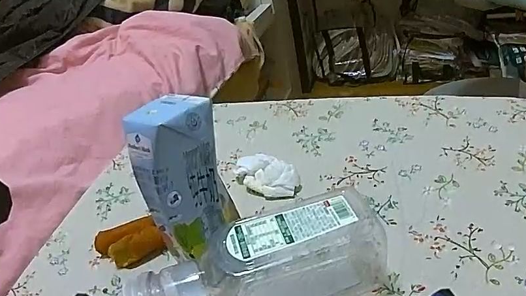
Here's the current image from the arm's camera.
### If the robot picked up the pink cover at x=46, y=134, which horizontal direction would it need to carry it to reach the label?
Right

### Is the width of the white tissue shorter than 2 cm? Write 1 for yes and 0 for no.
0

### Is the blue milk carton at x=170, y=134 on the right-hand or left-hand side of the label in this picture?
Left

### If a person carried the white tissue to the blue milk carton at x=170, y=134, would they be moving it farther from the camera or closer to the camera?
Closer

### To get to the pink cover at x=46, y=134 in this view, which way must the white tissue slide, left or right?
Left

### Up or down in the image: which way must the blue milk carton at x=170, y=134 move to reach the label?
Down

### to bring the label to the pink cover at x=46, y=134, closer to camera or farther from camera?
Farther

